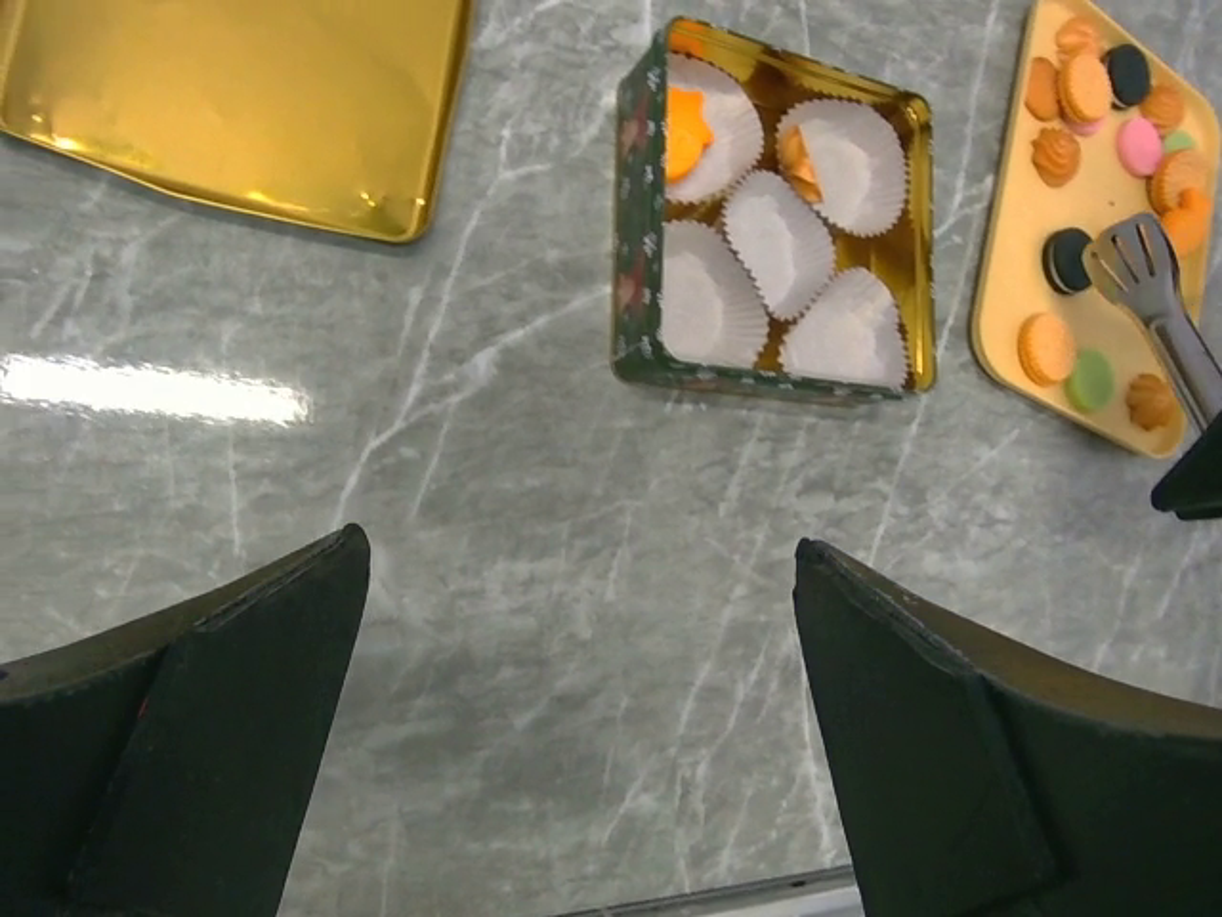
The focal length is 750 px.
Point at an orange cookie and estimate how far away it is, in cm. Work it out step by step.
Pixel: (1045, 339)
Edge pixels: (1047, 314), (1047, 386)
Apparent size = 386 − 314 = 72 px
Real size ≈ 5.0 cm
Depth = focal length × real size / apparent size = 750 × 5.0 / 72 = 52.1 cm
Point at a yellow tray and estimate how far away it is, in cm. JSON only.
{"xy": [1104, 195], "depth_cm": 55.3}
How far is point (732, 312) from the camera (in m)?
0.383
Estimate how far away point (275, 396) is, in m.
0.320
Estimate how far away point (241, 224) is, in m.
0.319
